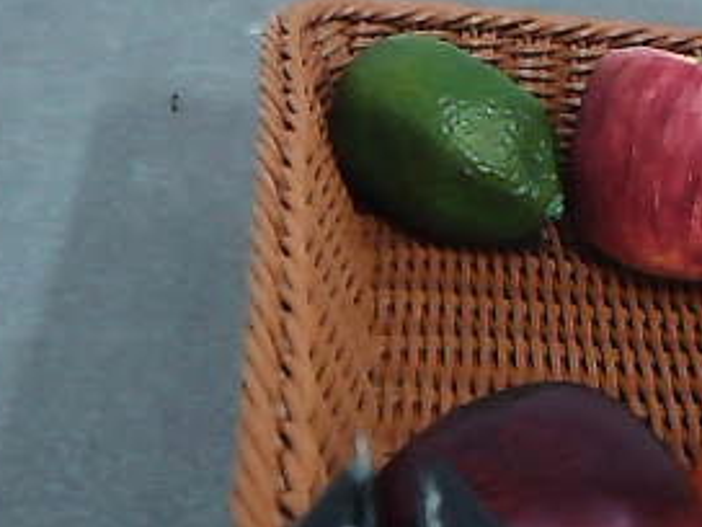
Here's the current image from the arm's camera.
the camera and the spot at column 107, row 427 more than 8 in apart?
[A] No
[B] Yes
B
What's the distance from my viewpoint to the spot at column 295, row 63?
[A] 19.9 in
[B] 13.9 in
B
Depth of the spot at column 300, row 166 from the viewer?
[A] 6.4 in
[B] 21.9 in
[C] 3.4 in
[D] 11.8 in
D
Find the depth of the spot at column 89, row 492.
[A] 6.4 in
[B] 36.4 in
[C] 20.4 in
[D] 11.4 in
D
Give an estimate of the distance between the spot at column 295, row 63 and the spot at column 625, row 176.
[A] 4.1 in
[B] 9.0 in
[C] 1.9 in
A
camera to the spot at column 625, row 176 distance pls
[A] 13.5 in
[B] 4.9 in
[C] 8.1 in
A
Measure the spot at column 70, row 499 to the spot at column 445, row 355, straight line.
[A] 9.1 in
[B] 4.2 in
B
